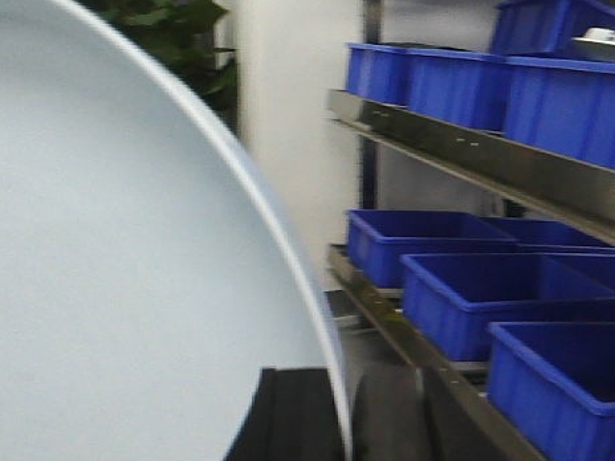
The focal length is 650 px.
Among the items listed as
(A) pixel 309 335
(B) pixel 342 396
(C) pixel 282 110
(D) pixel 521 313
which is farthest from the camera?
(C) pixel 282 110

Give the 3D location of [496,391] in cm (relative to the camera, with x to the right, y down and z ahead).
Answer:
(38.3, 32.6, 137.6)

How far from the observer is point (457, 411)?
101mm

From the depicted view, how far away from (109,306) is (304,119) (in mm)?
2325

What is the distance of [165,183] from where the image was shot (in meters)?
0.147

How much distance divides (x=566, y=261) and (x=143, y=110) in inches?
77.93

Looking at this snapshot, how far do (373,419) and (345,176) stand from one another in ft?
8.148

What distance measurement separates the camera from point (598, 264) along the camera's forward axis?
1946 millimetres

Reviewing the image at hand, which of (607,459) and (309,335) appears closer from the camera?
(309,335)

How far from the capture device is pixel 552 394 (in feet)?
4.030

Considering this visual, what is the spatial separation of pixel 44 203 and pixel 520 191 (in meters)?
1.164

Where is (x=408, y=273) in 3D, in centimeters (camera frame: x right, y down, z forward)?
(28.1, 11.8, 187.7)

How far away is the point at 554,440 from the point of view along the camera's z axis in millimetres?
1218

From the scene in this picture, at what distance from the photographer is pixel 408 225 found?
237.8cm

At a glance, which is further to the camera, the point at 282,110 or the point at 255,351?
the point at 282,110

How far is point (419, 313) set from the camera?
5.767 ft

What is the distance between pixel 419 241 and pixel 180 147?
2.017m

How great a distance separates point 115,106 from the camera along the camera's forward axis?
0.145m

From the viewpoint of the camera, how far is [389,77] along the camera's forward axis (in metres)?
1.939

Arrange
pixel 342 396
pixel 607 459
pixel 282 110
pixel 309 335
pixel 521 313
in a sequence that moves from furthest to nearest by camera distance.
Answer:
pixel 282 110 > pixel 521 313 > pixel 607 459 > pixel 309 335 > pixel 342 396

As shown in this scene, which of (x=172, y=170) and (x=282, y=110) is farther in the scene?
(x=282, y=110)

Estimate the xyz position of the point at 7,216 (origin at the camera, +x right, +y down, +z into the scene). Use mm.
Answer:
(-68, -3, 162)

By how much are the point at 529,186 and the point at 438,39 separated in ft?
5.521
